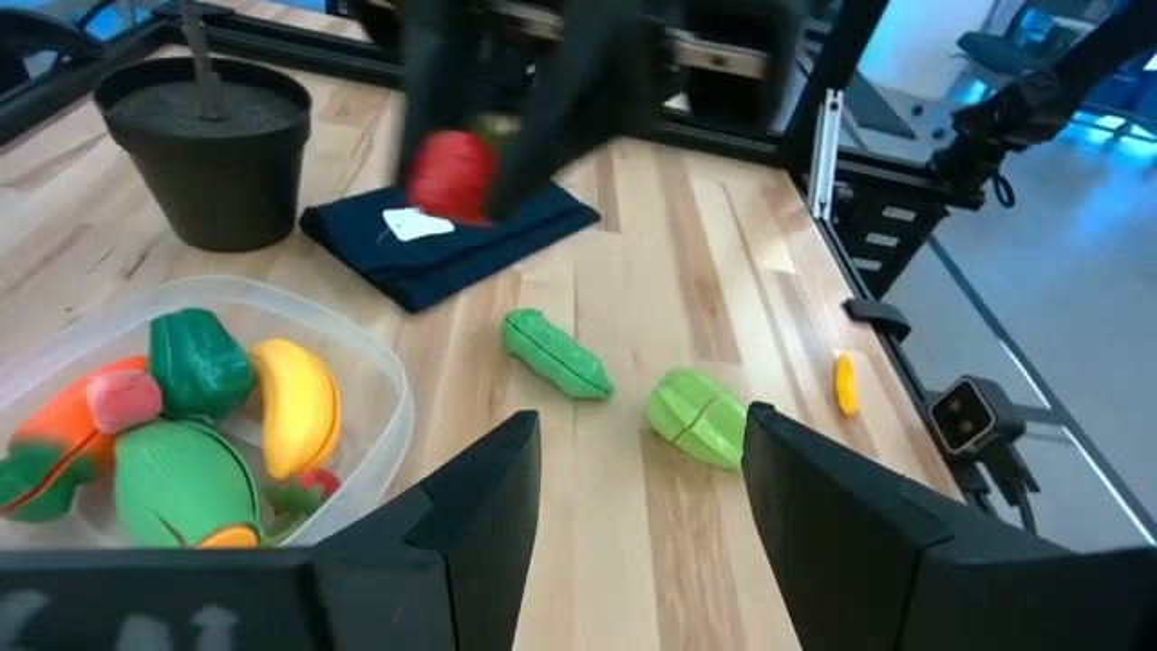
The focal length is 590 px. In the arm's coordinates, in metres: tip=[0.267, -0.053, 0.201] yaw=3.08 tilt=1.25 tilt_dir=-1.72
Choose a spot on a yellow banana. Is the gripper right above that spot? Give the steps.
Yellow banana: at (293, 402)
Going straight down, the gripper lands: below the picture
Gap right in the picture ≈ -0.122 m
Gap up in the picture ≈ 0.135 m
Picture right, in the arm's axes = (cos(yaw), sin(yaw)) = (cos(3.08), sin(3.08)) = (-0.998, 0.062)
Picture up, in the arm's axes = (-sin(yaw), cos(yaw)) = (-0.062, -0.998)
Move = gap right * picture right + gap up * picture up = -0.122 * (-0.998, 0.062) + 0.135 * (-0.062, -0.998) = (0.113, -0.142) m
Target = tip + move = (0.267, -0.053) + (0.113, -0.142) = (0.380, -0.195) m
Distance to move = sqrt(0.113^2 + (-0.142)^2) = 0.181 m
Lined up (within 0.02 m)? 0.181 >= 0.02, so no
